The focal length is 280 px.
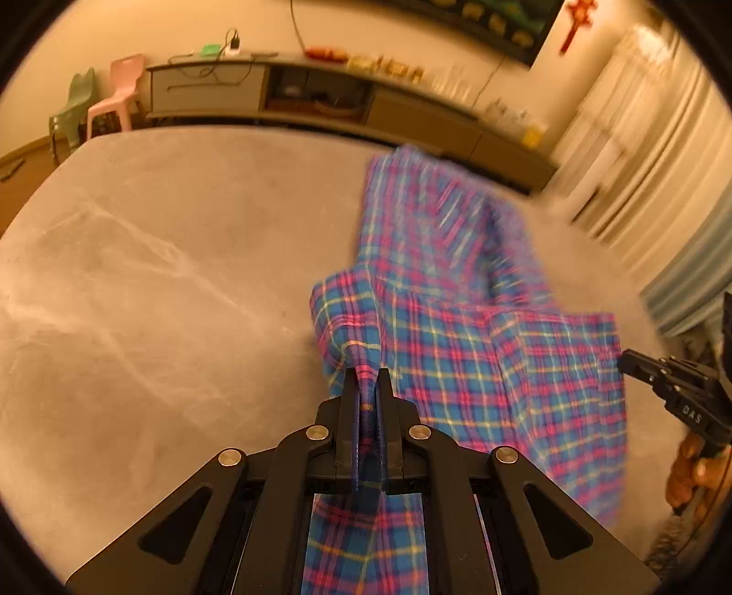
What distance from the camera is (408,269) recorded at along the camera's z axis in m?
0.248

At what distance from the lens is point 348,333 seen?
13.7cm

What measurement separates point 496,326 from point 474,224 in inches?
5.57

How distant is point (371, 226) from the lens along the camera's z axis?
260 mm

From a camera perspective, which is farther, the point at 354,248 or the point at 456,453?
the point at 354,248

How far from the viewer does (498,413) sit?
0.188 m

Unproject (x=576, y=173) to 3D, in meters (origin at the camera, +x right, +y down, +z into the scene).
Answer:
(1.486, -0.911, 1.380)

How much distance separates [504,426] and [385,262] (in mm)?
167

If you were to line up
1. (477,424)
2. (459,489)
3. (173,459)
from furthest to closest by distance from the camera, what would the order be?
1. (477,424)
2. (173,459)
3. (459,489)

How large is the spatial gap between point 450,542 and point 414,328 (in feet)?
0.570

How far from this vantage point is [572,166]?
138.2cm

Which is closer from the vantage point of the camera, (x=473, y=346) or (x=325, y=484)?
(x=325, y=484)

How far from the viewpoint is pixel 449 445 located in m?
0.074

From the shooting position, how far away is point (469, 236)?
0.986 feet

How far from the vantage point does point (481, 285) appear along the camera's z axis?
26.8cm

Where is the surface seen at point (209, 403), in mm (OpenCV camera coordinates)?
(-90, 58, 146)

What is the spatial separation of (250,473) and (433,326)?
0.583 ft

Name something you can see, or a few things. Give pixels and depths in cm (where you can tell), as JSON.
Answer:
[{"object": "long low cabinet", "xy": [320, 98]}, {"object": "plaid garment", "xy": [462, 348], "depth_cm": 21.2}, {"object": "grey bed", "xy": [151, 297]}]
